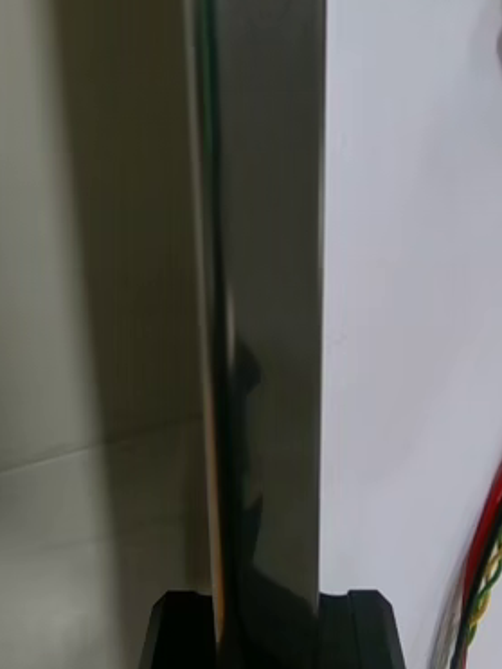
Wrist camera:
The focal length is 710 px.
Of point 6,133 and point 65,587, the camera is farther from point 65,587.
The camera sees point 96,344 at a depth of 3.9 in.
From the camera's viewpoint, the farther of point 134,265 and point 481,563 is point 481,563.
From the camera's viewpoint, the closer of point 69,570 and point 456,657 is point 69,570.
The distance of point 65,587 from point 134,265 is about 2.0 in.
